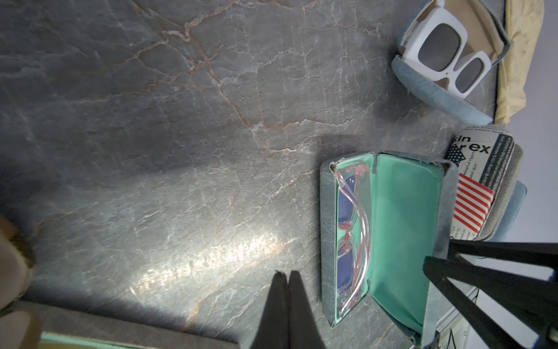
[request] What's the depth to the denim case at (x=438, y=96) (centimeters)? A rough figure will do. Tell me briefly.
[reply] Along the camera's viewing axis, the denim case at (x=438, y=96) is 17 centimeters out.
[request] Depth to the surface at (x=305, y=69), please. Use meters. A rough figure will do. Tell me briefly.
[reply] The camera is separated from the surface at (x=305, y=69) by 0.16 meters.
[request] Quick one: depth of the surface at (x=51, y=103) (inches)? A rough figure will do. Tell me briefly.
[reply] Looking through the camera, the surface at (x=51, y=103) is about 4 inches away.
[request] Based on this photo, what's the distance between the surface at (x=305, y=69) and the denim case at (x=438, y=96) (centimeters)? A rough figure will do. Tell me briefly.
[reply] The 3D distance between the surface at (x=305, y=69) and the denim case at (x=438, y=96) comes to 12 centimeters.
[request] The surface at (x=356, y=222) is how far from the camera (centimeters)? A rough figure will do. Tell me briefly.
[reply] The surface at (x=356, y=222) has a depth from the camera of 19 centimeters.
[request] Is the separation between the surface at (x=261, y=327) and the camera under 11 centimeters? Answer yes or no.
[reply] yes
